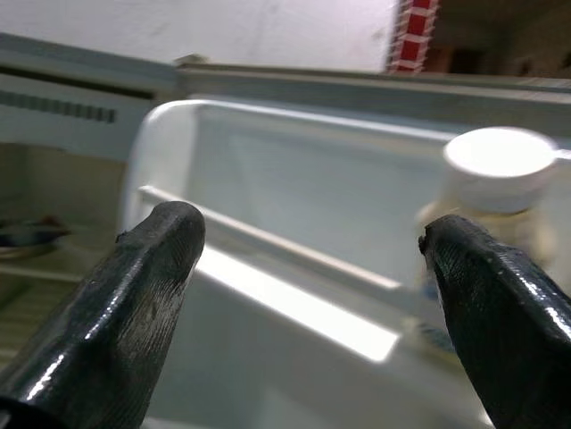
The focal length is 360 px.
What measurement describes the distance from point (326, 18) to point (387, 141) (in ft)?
2.375

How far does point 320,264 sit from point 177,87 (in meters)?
0.274

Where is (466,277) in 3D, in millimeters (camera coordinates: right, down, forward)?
(41, 15, 79)

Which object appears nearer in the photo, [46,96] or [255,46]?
[46,96]

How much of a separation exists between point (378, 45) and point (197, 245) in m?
0.891

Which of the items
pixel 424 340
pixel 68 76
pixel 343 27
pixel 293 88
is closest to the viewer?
pixel 424 340

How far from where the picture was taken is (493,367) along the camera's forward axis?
0.070m

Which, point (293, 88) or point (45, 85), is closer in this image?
point (293, 88)

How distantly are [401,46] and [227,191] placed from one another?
688 mm

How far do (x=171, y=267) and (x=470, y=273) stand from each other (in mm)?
66

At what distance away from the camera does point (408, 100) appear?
27.2cm

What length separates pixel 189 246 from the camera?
9.2 centimetres

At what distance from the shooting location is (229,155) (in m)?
0.341

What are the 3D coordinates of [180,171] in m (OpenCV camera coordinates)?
(-0.103, -0.040, 0.354)

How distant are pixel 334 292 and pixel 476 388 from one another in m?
0.152

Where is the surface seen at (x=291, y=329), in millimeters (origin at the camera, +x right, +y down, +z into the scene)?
(5, 77, 231)

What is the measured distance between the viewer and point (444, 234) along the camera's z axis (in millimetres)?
91

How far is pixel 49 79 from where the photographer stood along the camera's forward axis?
504mm

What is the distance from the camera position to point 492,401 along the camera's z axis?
7.1 cm

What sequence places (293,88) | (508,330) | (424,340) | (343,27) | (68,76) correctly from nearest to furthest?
(508,330) → (424,340) → (293,88) → (68,76) → (343,27)

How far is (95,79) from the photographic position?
0.482m

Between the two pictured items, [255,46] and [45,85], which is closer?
[45,85]

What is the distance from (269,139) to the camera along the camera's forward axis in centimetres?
31.6
